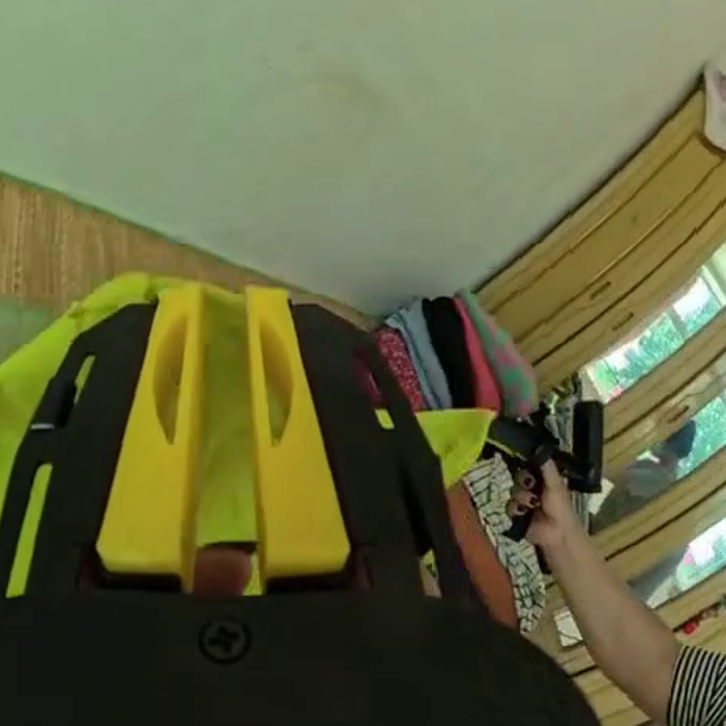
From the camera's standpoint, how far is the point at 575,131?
146.1 centimetres

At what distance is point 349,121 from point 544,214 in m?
1.136

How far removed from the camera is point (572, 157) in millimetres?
1579

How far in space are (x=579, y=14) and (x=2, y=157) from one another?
1.615 metres

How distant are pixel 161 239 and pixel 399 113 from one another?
28.63 inches

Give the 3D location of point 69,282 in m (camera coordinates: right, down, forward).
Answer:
(-0.567, -0.153, 0.726)

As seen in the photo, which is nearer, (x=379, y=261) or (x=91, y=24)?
(x=91, y=24)

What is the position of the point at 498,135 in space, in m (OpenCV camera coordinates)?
(0.474, -0.696, 1.312)

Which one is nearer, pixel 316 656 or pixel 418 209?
pixel 316 656

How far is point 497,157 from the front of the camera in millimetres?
1396

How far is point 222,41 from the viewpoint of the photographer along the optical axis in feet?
2.319

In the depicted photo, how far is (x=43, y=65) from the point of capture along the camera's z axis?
1.821ft

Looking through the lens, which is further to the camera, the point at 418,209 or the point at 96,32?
the point at 418,209

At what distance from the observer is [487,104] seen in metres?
1.182

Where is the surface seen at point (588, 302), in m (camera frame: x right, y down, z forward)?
(0.951, -0.221, 1.776)

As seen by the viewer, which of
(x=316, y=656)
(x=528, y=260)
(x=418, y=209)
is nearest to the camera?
(x=316, y=656)

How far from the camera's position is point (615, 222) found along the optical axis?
69.43 inches

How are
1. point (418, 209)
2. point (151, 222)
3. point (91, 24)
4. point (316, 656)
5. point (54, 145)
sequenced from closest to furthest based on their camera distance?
point (316, 656) < point (91, 24) < point (54, 145) < point (151, 222) < point (418, 209)

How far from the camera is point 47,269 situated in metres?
0.691

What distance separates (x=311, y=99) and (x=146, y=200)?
478 millimetres

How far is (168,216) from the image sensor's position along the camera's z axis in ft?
3.345

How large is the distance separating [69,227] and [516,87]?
130.3 cm

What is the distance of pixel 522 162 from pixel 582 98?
324 mm
